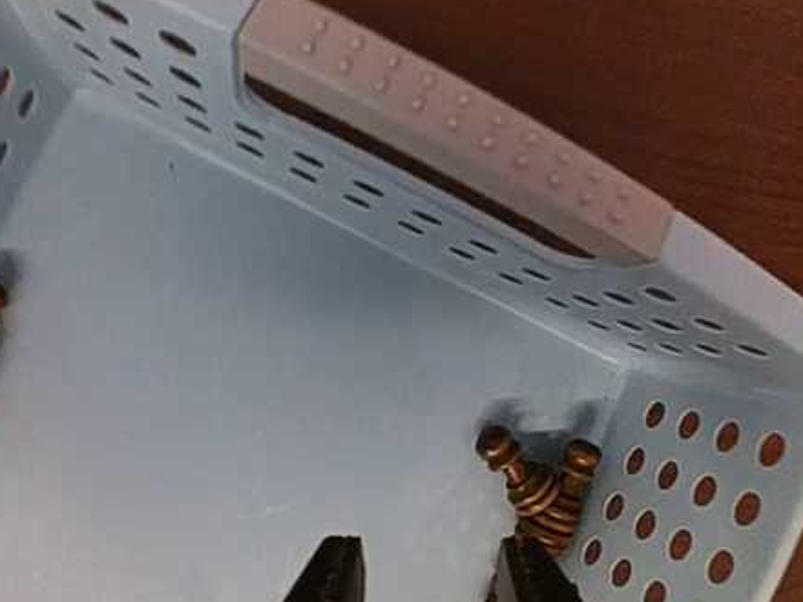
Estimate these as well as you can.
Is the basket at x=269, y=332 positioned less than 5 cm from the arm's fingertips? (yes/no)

No.

